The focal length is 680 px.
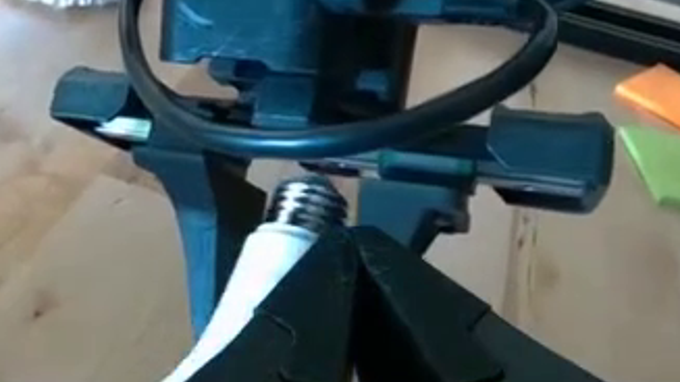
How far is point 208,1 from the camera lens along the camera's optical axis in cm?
16.8

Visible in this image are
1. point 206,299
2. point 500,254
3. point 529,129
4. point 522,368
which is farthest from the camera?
point 500,254

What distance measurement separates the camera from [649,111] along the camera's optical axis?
0.515 m

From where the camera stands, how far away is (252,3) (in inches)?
6.53

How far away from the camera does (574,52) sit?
57.0cm

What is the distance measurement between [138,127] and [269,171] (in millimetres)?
155

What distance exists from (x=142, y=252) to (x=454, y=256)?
0.511 ft

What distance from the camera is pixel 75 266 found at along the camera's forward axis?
294 millimetres

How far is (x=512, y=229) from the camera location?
1.243 ft

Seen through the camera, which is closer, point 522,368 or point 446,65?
point 522,368

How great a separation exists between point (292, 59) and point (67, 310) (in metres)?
0.169

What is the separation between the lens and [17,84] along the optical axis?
1.258 feet

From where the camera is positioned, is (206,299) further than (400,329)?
Yes

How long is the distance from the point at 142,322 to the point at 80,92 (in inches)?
4.13

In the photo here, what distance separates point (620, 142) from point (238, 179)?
1.090ft

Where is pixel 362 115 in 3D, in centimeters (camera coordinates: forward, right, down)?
(20.6, 0.7, -2.3)

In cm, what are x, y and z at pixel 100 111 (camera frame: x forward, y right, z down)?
(22.1, -8.1, -2.7)

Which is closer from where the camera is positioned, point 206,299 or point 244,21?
point 244,21

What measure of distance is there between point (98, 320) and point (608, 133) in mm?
206

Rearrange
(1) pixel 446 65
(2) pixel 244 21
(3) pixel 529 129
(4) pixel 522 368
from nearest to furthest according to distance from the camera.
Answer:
(4) pixel 522 368
(2) pixel 244 21
(3) pixel 529 129
(1) pixel 446 65

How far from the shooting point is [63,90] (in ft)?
0.745

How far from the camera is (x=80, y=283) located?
288 millimetres

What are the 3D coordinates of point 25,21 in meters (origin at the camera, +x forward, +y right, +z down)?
(0.437, -0.214, -0.115)
